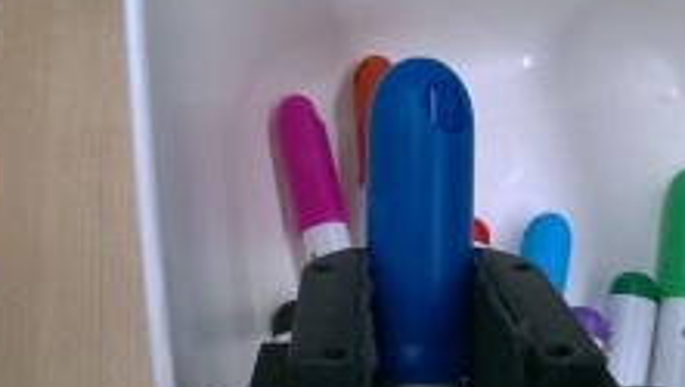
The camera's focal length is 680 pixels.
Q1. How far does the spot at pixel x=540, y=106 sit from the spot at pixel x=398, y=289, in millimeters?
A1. Estimated: 158 mm.

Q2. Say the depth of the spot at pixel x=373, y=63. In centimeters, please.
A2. Roughly 23.1 cm from the viewpoint.

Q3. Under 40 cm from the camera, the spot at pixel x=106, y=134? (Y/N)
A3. Y

